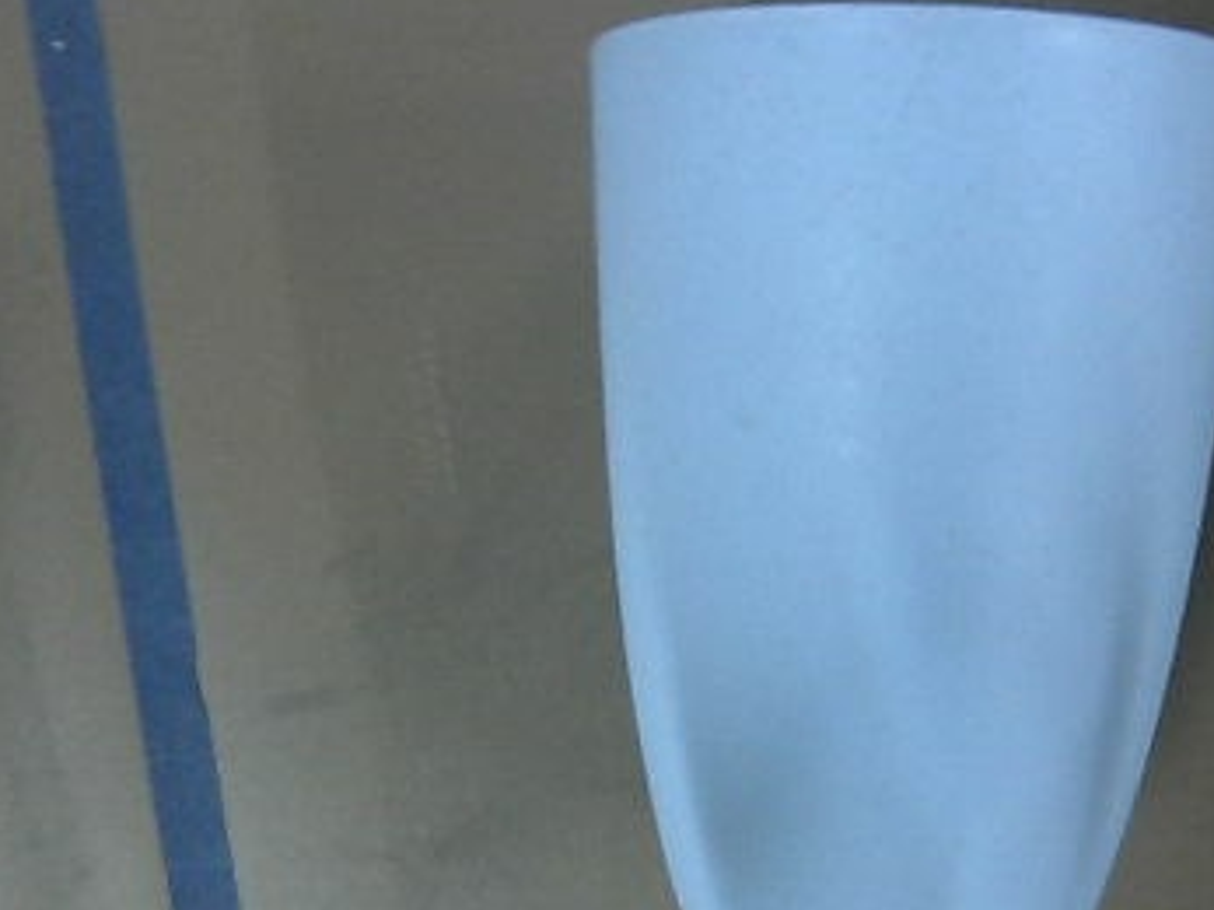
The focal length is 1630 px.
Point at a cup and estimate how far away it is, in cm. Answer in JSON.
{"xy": [918, 246], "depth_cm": 16.1}
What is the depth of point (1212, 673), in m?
0.240
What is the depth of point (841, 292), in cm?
16.3
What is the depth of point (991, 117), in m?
0.157
